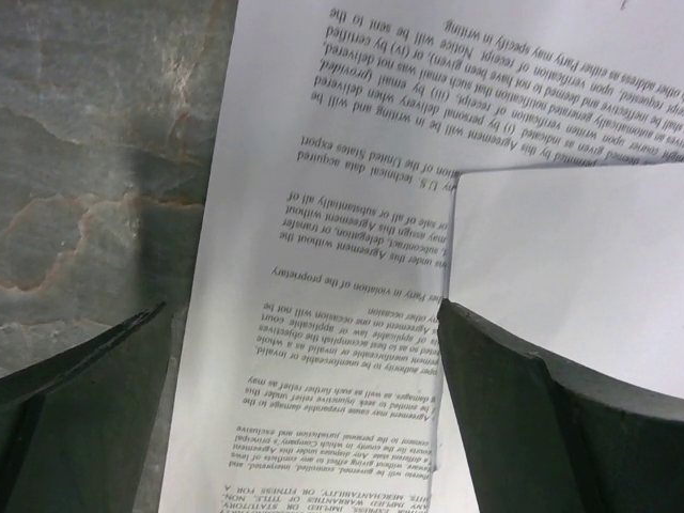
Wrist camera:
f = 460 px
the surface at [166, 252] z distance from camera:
14 cm
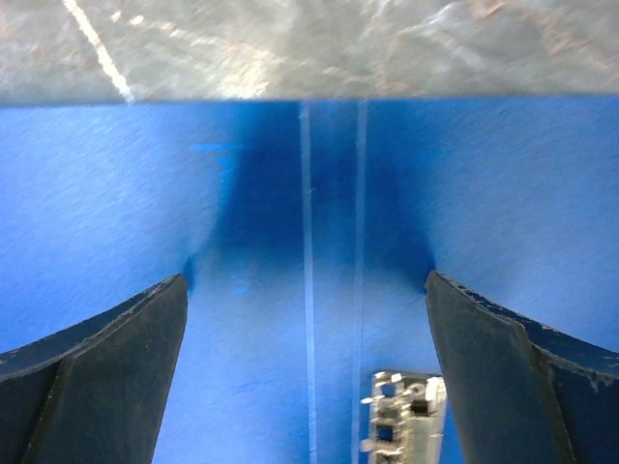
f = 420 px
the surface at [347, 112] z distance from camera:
14 cm
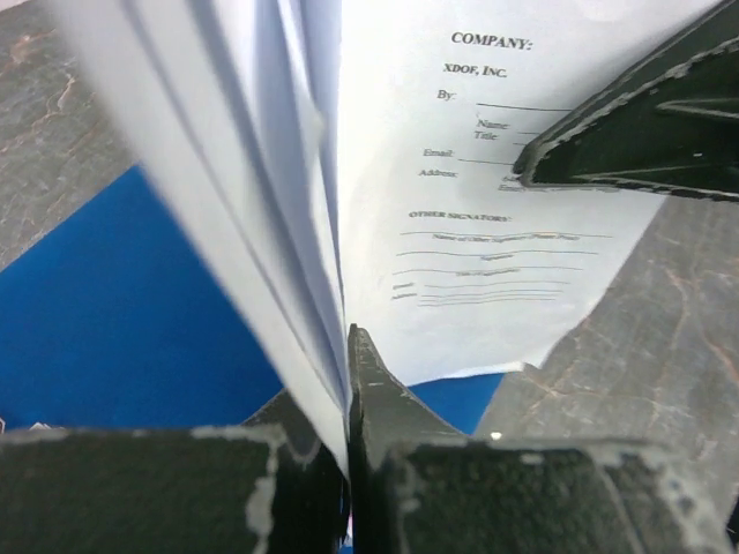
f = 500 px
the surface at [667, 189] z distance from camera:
15 cm
